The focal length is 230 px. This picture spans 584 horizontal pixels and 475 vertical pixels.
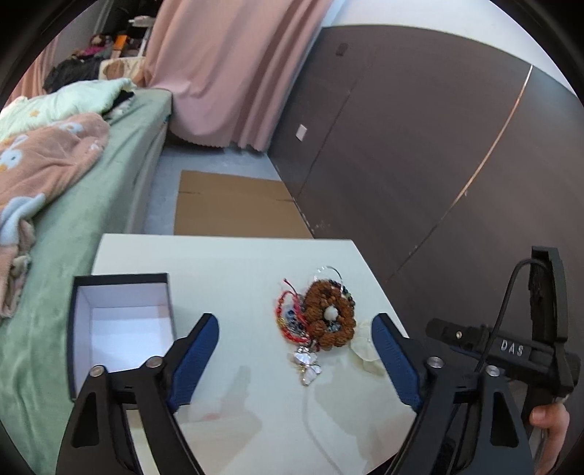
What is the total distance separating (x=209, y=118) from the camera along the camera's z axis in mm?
1147

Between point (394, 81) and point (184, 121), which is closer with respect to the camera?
point (394, 81)

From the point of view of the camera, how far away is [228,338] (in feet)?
0.723

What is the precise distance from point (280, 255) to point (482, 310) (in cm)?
55.3

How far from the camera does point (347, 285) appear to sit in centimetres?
34.2

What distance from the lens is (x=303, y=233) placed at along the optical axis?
3.696 feet

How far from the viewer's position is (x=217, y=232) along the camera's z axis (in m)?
0.914

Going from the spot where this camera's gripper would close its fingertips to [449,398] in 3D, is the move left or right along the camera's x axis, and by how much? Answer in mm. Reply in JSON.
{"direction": "right", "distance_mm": 48}

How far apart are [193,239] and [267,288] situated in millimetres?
123

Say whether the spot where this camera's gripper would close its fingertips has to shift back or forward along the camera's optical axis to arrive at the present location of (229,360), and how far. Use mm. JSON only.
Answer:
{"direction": "forward", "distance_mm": 74}

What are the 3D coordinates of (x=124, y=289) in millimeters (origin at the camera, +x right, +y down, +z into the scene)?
(-159, 33, 165)

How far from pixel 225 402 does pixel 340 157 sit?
3.280 feet

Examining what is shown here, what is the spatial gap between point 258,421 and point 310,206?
1.068 m

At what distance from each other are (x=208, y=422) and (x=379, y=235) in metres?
0.762

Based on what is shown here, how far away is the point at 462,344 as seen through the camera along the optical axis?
0.120m

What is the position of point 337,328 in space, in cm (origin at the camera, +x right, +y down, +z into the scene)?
(5.4, 9.3, 26.7)

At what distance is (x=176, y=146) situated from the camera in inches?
50.70

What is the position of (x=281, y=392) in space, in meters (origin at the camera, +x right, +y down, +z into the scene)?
(-0.012, 0.142, 0.200)

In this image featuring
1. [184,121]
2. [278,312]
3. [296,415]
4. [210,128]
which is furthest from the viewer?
[210,128]

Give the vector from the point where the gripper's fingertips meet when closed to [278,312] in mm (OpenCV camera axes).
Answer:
(-18, 35, 133)

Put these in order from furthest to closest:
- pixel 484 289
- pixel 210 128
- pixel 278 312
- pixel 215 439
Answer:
pixel 210 128 → pixel 484 289 → pixel 278 312 → pixel 215 439

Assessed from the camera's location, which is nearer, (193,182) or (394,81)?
(394,81)

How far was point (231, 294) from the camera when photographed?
10.21 inches

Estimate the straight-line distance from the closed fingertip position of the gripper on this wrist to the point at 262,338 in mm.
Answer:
125

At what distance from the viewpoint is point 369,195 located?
2.650 ft

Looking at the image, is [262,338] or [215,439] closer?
[215,439]

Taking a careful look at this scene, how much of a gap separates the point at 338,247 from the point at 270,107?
4.455ft
